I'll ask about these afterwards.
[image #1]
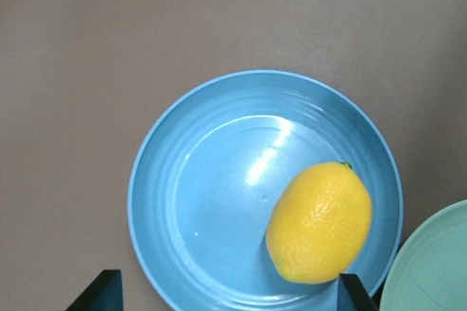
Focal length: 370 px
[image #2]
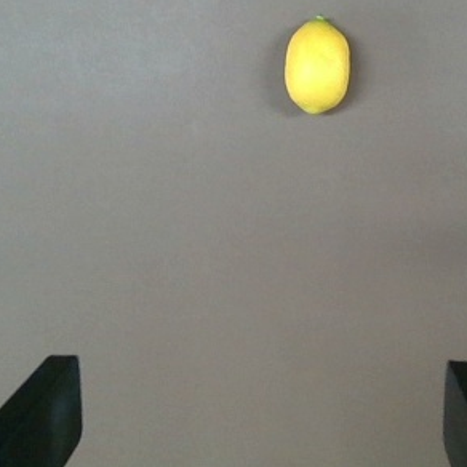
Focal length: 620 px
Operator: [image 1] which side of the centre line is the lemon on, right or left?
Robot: right
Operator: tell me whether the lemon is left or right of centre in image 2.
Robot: right
